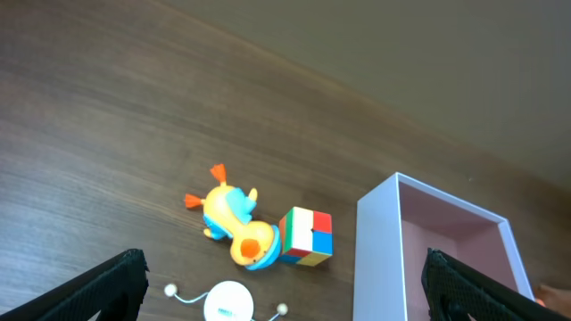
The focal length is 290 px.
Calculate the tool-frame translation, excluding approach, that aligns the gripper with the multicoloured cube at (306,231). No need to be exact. Right: 23mm, down: 142mm
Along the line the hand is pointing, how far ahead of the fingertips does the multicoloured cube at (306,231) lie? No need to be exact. 186mm
